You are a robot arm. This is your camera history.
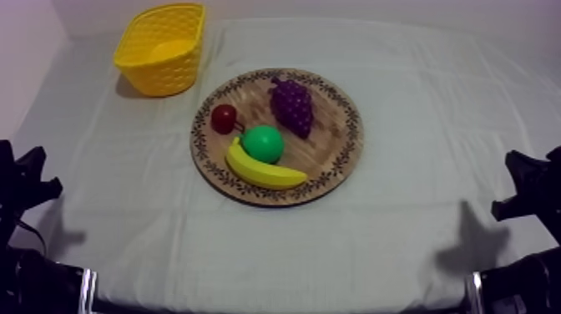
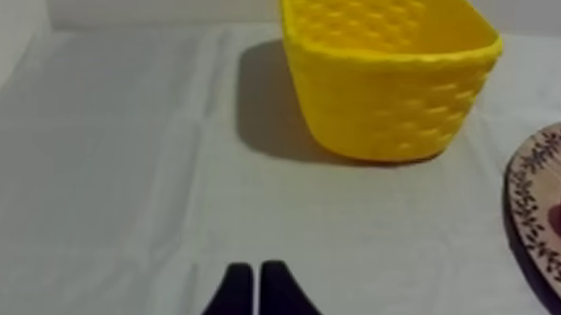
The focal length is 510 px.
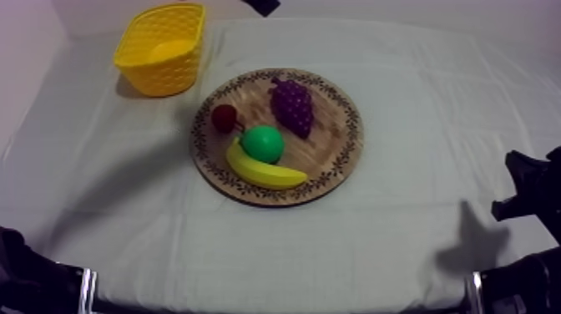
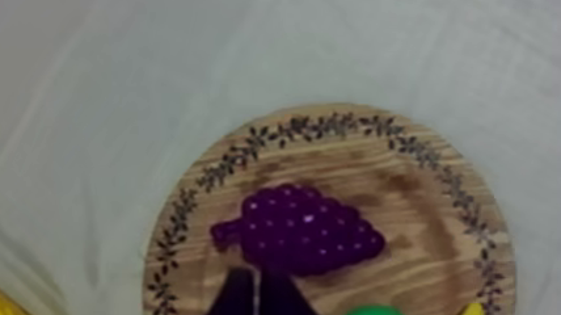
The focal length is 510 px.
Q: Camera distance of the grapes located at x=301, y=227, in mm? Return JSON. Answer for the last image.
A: {"value_mm": 391}
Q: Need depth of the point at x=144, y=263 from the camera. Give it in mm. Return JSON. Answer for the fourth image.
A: {"value_mm": 448}
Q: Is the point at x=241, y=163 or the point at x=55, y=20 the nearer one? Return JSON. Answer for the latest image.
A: {"value": "point at x=241, y=163"}
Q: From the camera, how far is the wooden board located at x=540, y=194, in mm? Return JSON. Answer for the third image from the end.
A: {"value_mm": 401}
